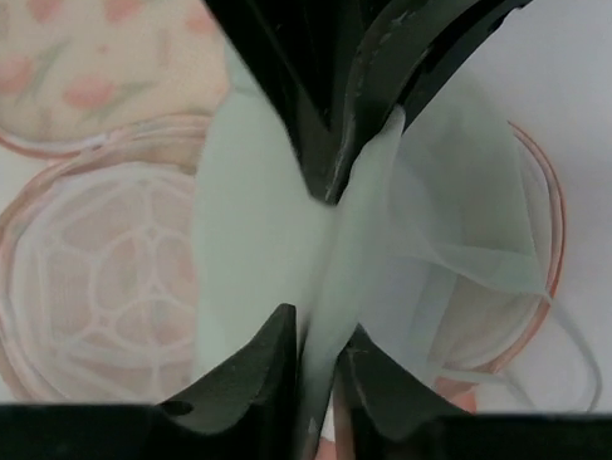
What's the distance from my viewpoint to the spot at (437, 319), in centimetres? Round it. 28
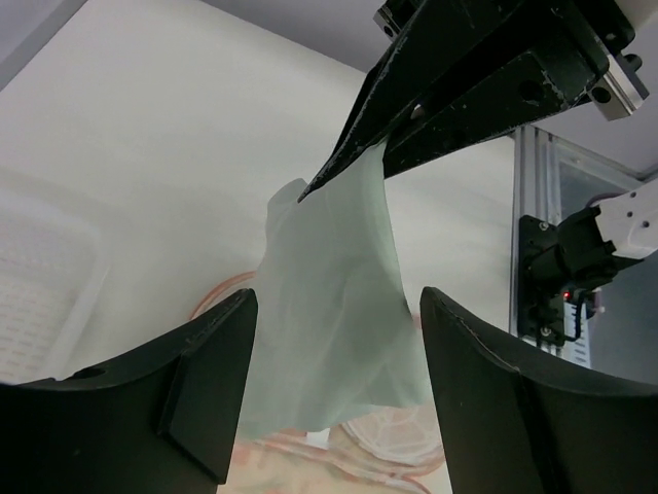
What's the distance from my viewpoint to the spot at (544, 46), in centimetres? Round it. 11
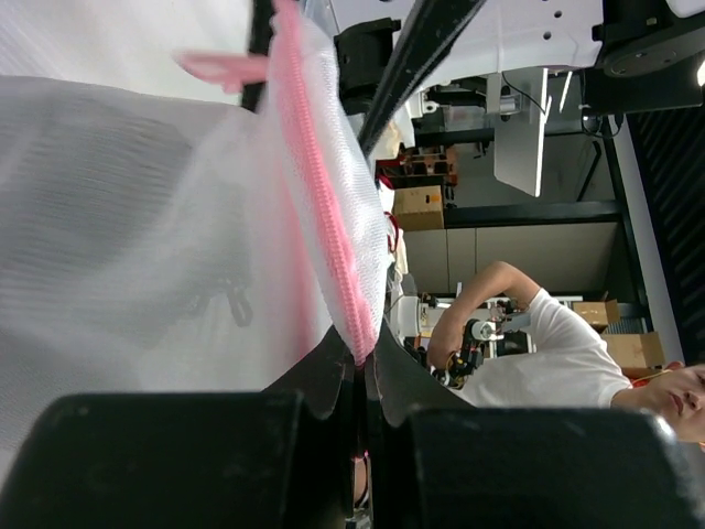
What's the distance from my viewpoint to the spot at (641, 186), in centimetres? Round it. 413
